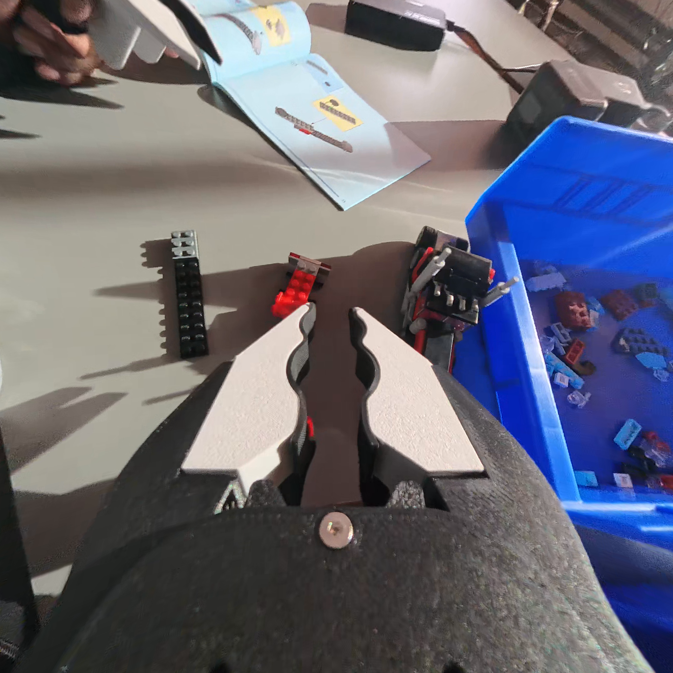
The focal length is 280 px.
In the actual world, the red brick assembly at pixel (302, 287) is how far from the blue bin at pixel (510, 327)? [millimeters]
That's roughly 135 mm.
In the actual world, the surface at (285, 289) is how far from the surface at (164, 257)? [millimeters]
That's roughly 89 mm.
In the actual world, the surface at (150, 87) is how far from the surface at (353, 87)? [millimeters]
That's roughly 207 mm.
